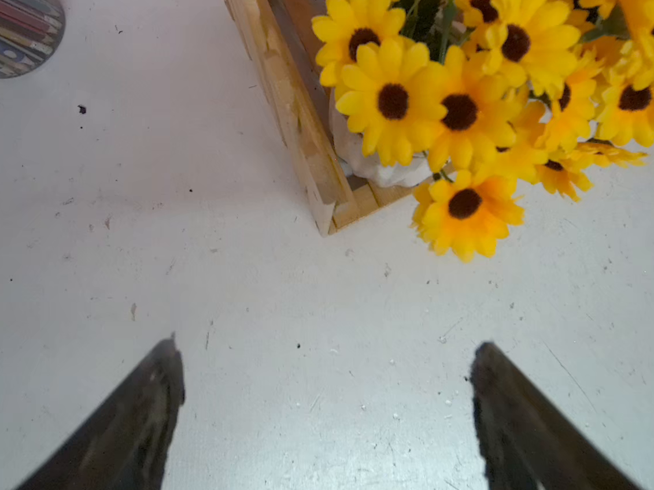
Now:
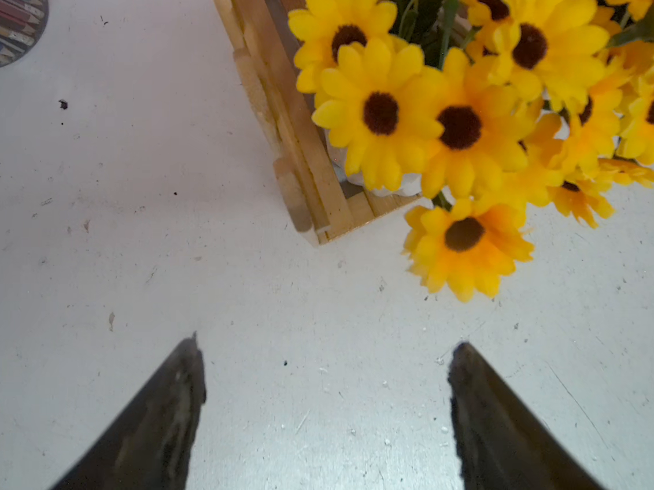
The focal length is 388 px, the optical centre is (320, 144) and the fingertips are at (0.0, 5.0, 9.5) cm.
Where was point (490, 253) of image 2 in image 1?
[487, 220]
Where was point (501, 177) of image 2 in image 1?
[494, 153]
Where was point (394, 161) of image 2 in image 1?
[406, 140]
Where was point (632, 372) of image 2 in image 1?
[619, 344]
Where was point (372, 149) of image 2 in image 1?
[386, 131]
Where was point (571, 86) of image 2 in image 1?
[550, 75]
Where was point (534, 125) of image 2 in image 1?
[521, 109]
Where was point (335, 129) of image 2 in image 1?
[353, 115]
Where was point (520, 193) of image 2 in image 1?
[511, 170]
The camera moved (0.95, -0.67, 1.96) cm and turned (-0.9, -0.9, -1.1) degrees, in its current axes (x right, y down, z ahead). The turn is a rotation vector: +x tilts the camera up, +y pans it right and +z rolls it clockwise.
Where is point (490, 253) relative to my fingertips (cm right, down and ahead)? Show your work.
In image 1: (487, 220)
Lens distortion: small
With the camera's turn undone = (487, 220) rotated by (0.9, 0.9, 1.1) degrees = (492, 217)
Parallax in y = 217 - 253 = -36 px
Pixels from centre = 217 - 144 = 73 px
Depth = (focal length * move down - pixels from centre * move ahead) / parallax = (388 * (-0.67) - 73 * 1.96) / (-36) = (-259.96 - 143.08) / (-36) = -403.04 / (-36) = 11.2 cm
Right of the camera = (x - centre x) * depth / focal length = (490 - 320) * 11.2 / 388 = 4.9 cm
Down from the camera = (y - centre y) * depth / focal length = (253 - 144) * 11.2 / 388 = 3.1 cm
From the fingertips = (right, down, depth) - fingertips = (4.9, 3.1, 11.2) - (0.0, 5.0, 9.5) = (4.9, -1.9, 1.7) cm
Between the fingers? no
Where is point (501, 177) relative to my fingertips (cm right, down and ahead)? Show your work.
In image 1: (494, 153)
Lens distortion: small
With the camera's turn undone = (494, 153) rotated by (0.9, 0.9, 1.1) degrees = (501, 150)
Parallax in y = 150 - 177 = -27 px
Pixels from centre = 150 - 144 = 6 px
Depth = (focal length * move down - pixels from centre * move ahead) / parallax = (388 * (-0.67) - 6 * 1.96) / (-27) = (-259.96 - 11.76) / (-27) = -271.72 / (-27) = 10.1 cm
Right of the camera = (x - centre x) * depth / focal length = (501 - 320) * 10.1 / 388 = 4.7 cm
Down from the camera = (y - centre y) * depth / focal length = (177 - 144) * 10.1 / 388 = 0.9 cm
From the fingertips = (right, down, depth) - fingertips = (4.7, 0.9, 10.1) - (0.0, 5.0, 9.5) = (4.7, -4.1, 0.6) cm
Between the fingers? no
